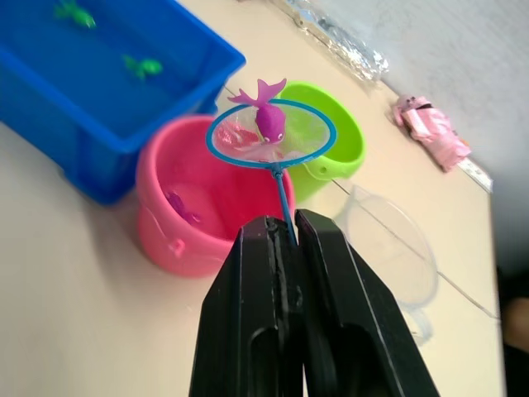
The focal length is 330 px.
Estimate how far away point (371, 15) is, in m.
0.661
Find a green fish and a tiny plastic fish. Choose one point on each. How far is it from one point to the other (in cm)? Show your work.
Green fish: pixel (144, 68), depth ≈ 35.3 cm
Tiny plastic fish: pixel (76, 14), depth ≈ 34.1 cm
Gap in the image plane ≈ 8.7 cm
Depth gap = 35.3 - 34.1 = 1.2 cm
Straight-line distance = sqrt(gap in the image plane^2 + depth gap^2) = sqrt(8.7^2 + 1.2^2) = 8.8 cm
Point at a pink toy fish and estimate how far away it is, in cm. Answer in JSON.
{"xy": [270, 119], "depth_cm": 19.4}
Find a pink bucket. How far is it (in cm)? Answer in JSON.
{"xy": [226, 194], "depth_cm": 29.4}
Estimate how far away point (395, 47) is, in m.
0.678
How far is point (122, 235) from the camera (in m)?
0.265
